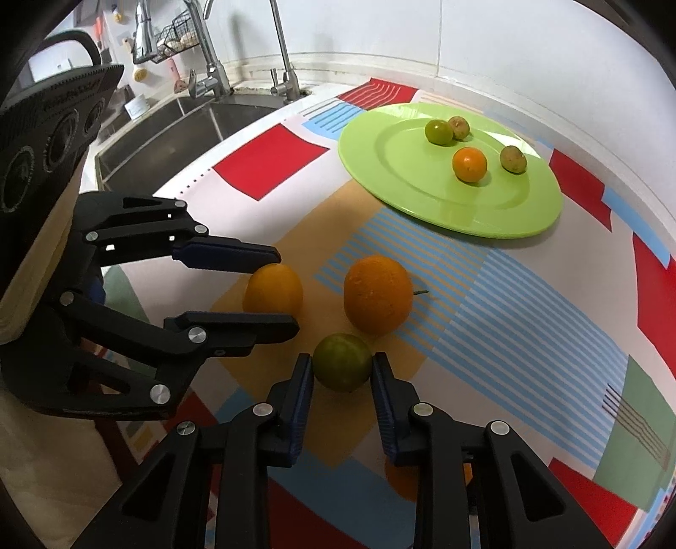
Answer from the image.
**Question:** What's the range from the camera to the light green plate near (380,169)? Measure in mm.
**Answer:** 194 mm

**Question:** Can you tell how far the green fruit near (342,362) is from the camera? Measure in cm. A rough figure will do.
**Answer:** 11 cm

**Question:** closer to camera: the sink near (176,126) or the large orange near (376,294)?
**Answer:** the large orange

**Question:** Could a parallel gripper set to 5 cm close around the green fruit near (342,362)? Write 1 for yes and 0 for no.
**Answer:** 1

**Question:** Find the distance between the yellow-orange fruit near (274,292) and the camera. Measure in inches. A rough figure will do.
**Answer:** 5 in

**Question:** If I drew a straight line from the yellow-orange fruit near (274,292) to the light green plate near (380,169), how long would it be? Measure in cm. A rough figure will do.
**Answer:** 14 cm

